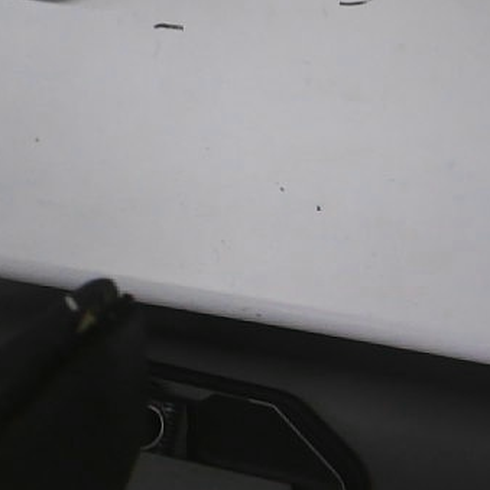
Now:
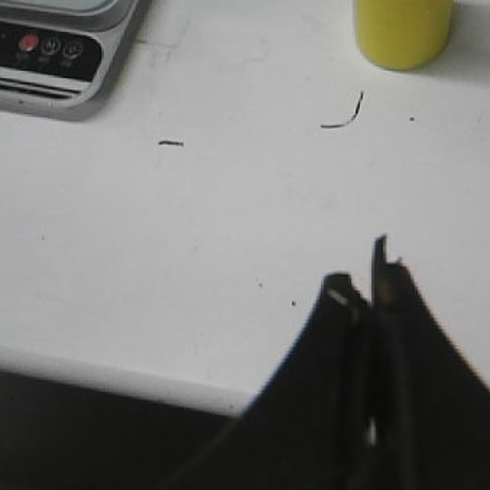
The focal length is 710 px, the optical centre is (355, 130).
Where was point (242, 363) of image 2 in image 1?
[264, 277]
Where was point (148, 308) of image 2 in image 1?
[158, 219]
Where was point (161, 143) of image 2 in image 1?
[157, 27]
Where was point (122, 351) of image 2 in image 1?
[134, 266]
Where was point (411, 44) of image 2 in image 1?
out of view
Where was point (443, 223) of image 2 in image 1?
[481, 117]
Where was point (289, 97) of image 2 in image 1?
out of view
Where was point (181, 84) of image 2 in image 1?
out of view
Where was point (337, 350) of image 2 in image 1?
on the gripper
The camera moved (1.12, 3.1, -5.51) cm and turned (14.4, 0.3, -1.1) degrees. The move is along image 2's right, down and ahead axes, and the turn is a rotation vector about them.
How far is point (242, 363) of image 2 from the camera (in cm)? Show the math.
Match in image 1: (264, 277)
Lens distortion: small
With the camera's turn undone = (264, 277) rotated by (-14.4, -0.3, 1.1) degrees = (247, 476)
Shift in y = 476 - 363 = 113 px
Pixels from centre = 476 - 130 = 346 px
Depth = (focal length * move down - pixels from centre * move ahead) / shift = (710 * 3.1 - 346 * (-5.51)) / 113 = (2201 - (-1906.46)) / 113 = 4107.46 / 113 = 36.3 cm
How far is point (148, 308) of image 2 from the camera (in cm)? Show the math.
Match in image 1: (158, 219)
Lens distortion: small
With the camera's turn undone = (158, 219) rotated by (-14.4, -0.3, 1.1) degrees = (137, 406)
Shift in y = 406 - 308 = 98 px
Pixels from centre = 406 - 130 = 276 px
Depth = (focal length * move down - pixels from centre * move ahead) / shift = (710 * 3.1 - 276 * (-5.51)) / 98 = (2201 - (-1520.76)) / 98 = 3721.76 / 98 = 38.0 cm
